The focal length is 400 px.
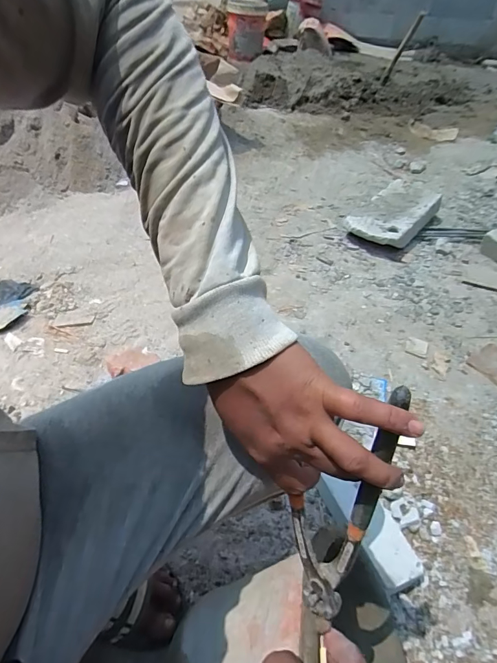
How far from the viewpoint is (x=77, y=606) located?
1.092 ft

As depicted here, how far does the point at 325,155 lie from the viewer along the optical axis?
192.2 centimetres

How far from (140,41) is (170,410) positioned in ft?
0.95

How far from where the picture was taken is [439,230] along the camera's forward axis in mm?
1495

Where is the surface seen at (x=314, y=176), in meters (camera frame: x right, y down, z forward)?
(0.289, -0.682, 1.758)

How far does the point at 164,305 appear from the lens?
1.08 m

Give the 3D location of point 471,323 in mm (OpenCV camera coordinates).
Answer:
(624, -23, 1118)

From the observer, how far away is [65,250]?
128.1 centimetres

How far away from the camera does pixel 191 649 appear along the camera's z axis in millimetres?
415

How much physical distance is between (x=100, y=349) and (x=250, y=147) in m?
1.29

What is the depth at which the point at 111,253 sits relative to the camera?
4.100 ft

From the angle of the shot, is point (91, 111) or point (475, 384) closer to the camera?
point (475, 384)

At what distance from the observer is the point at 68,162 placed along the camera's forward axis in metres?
1.66

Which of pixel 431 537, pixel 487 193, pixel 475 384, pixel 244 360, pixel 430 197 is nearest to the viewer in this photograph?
pixel 244 360

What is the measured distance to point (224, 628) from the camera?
0.41 meters

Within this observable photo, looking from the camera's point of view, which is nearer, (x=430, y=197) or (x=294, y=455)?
(x=294, y=455)

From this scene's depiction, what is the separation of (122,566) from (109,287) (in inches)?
36.74

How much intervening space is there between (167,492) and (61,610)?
118 millimetres

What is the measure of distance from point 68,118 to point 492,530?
6.538 feet

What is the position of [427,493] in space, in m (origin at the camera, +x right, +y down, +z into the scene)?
(0.327, 0.296, 0.731)

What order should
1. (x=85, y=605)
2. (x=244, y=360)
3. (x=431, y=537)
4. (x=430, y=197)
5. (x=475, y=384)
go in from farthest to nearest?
(x=430, y=197), (x=475, y=384), (x=431, y=537), (x=85, y=605), (x=244, y=360)

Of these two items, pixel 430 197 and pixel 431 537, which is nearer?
pixel 431 537

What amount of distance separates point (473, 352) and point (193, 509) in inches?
35.49
